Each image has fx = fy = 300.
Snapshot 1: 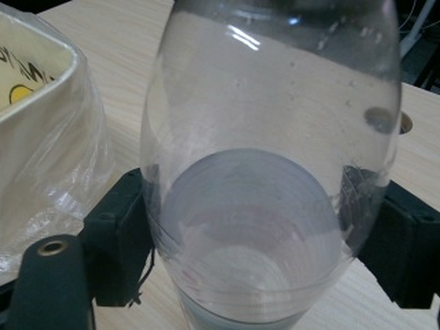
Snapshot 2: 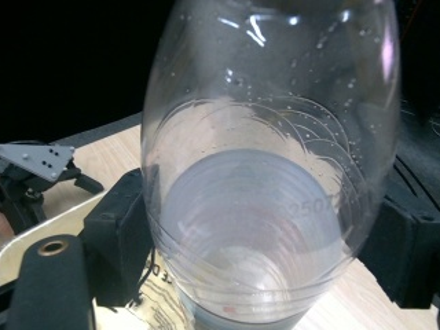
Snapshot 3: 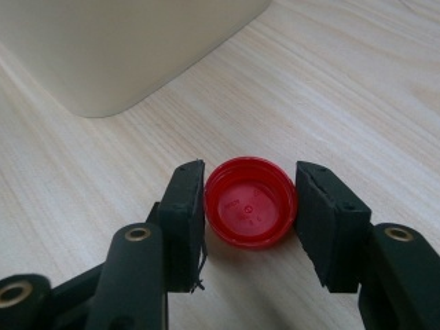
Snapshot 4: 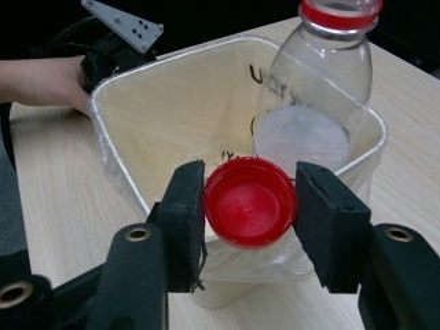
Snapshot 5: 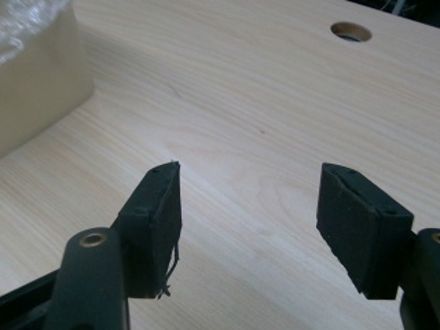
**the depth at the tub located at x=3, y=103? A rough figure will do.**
8 inches

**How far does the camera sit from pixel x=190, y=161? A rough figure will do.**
9 inches

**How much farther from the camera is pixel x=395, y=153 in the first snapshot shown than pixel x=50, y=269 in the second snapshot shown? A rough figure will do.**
9 inches

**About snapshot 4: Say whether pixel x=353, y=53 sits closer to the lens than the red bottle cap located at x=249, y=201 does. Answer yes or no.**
no

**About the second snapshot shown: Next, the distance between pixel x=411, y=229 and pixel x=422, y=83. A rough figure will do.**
77 inches

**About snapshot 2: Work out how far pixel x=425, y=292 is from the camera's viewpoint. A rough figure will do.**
3 inches

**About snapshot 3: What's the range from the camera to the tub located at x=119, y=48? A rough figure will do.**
5 inches

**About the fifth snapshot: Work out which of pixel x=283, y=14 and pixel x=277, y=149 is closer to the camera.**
pixel x=277, y=149

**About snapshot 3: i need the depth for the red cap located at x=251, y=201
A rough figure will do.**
4 inches

